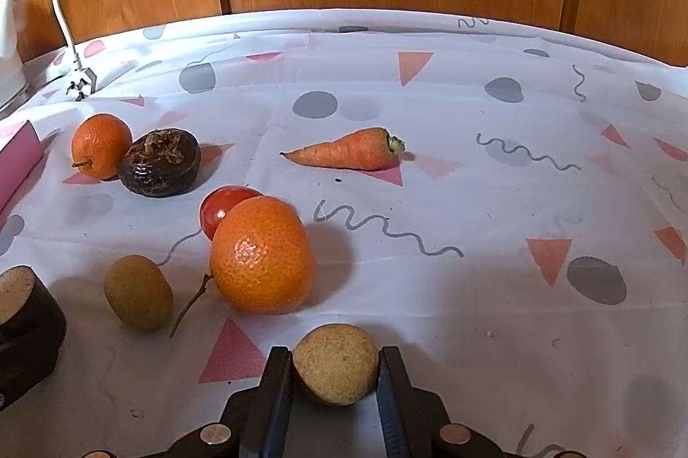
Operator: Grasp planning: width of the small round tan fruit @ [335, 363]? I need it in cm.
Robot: 2.4 centimetres
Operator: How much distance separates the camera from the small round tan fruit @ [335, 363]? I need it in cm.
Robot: 10.6 centimetres
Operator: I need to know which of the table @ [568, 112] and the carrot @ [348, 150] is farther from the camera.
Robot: The table
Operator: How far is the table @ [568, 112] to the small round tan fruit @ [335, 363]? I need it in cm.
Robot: 25.7 centimetres
